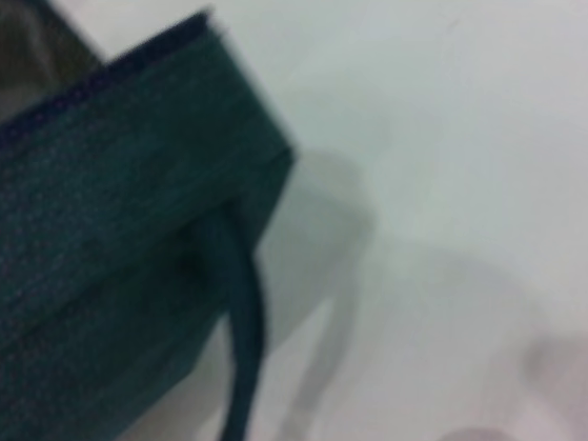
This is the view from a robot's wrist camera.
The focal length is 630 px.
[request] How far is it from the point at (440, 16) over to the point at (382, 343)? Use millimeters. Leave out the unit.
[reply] 218
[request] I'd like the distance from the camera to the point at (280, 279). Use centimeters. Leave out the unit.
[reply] 34.2
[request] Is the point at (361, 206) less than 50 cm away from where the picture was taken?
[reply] Yes
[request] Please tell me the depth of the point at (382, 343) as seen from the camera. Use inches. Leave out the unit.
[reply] 12.3
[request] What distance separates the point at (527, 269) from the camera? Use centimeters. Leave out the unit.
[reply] 31.6
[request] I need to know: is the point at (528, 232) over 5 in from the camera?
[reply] Yes
